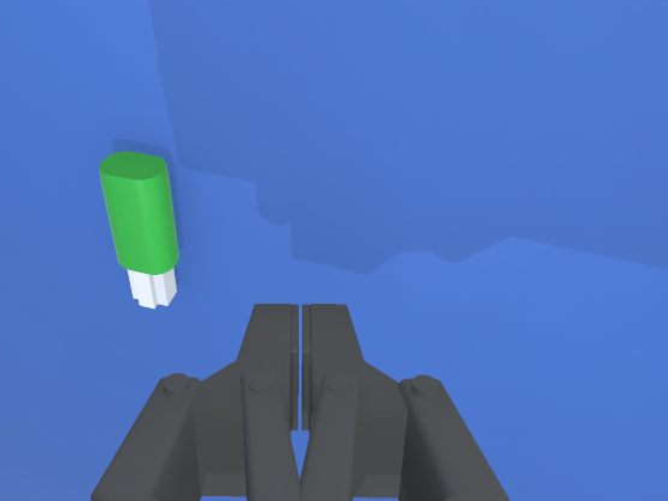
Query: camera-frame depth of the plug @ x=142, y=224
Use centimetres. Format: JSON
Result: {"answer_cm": 14.8}
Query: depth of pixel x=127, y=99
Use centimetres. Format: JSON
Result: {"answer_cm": 13.9}
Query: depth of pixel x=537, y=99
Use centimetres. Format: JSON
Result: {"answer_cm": 11.9}
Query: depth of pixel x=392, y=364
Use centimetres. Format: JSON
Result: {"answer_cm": 18.0}
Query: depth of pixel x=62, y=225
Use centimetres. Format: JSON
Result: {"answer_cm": 17.4}
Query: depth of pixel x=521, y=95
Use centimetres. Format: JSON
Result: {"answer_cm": 11.9}
